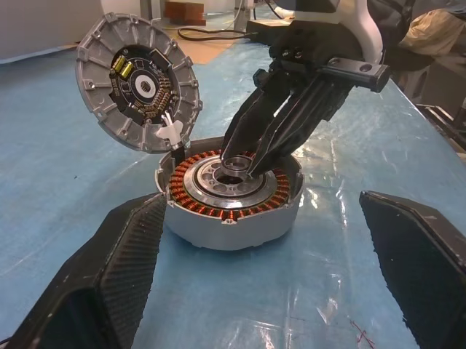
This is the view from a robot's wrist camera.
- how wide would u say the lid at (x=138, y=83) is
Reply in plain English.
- The real-world width of the lid at (x=138, y=83) is close to 86 millimetres.
